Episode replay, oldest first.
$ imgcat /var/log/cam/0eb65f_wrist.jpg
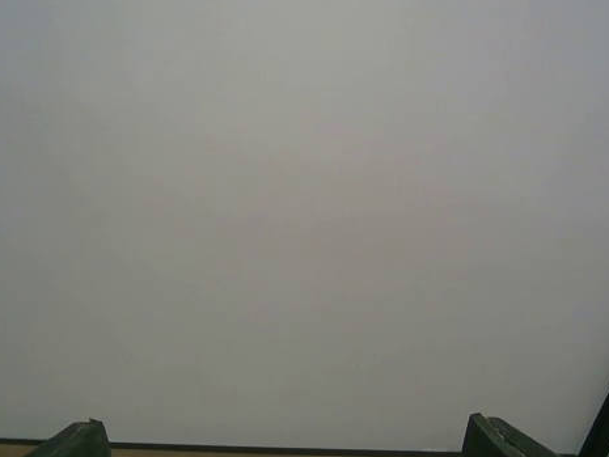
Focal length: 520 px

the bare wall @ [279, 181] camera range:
62.0 centimetres.
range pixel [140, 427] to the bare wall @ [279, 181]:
37.2 centimetres.
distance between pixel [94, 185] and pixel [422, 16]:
41.9 centimetres.
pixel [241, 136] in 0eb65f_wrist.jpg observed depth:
59.1 centimetres.
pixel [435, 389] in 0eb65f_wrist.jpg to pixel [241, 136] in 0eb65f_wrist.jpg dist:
48.8 centimetres.
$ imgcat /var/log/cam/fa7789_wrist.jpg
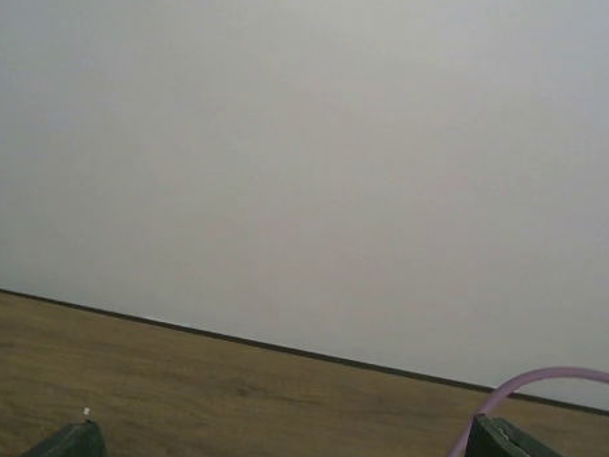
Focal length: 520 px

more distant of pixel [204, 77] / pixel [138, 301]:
Pixel [138, 301].
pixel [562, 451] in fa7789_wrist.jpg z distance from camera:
69.0 centimetres.
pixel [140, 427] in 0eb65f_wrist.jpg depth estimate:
65.5 centimetres.
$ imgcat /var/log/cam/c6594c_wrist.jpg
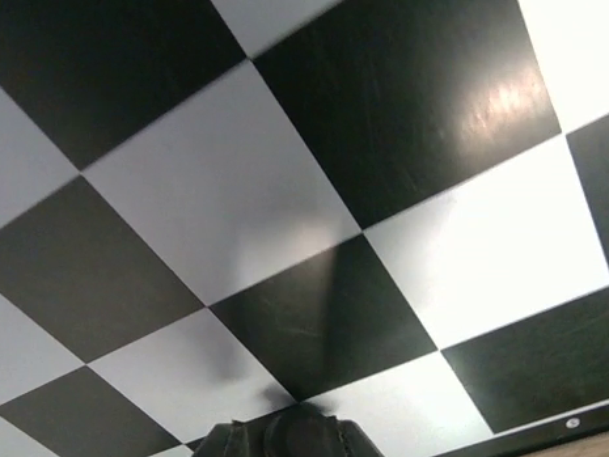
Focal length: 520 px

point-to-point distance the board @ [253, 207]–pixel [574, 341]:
6.5 centimetres.
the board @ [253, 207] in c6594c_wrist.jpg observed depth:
8.1 centimetres.
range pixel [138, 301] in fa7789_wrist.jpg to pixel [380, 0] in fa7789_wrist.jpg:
46.7 centimetres.
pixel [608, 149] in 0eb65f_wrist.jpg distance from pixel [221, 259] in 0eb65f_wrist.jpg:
56.5 centimetres.
